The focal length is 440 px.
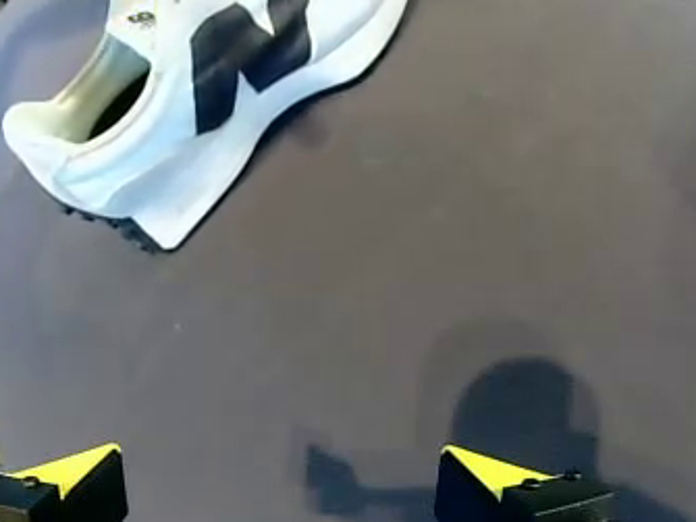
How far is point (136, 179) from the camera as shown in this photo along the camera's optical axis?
7.93 inches

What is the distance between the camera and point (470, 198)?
21.4cm

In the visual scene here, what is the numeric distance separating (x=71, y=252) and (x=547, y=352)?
32.9 centimetres

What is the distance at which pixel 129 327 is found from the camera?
25.6 cm

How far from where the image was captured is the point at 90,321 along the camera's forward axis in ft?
0.881

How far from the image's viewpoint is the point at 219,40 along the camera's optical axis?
0.181 m

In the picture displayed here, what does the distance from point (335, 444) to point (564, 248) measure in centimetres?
14.7

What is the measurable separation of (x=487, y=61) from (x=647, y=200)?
0.387 feet

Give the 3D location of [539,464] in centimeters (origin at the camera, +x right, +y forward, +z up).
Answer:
(9.2, 17.3, -9.0)

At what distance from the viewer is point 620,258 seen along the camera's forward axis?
0.607 ft

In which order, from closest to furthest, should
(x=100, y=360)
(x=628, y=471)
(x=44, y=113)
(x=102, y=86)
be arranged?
(x=628, y=471) → (x=44, y=113) → (x=102, y=86) → (x=100, y=360)

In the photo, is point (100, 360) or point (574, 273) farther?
point (100, 360)

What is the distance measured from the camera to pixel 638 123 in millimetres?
196

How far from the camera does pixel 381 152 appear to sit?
0.234m

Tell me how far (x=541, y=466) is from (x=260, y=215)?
19.9 centimetres

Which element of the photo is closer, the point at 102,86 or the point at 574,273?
the point at 574,273

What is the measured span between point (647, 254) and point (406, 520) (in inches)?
6.89

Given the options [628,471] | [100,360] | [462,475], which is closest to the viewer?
[462,475]

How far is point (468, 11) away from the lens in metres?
0.242

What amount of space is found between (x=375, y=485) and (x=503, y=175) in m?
0.166

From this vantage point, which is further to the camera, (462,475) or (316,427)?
(316,427)

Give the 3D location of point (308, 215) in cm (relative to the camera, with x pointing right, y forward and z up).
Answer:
(-2.1, 23.8, 2.5)

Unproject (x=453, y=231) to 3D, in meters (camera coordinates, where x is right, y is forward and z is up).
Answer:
(0.053, 0.213, 0.015)
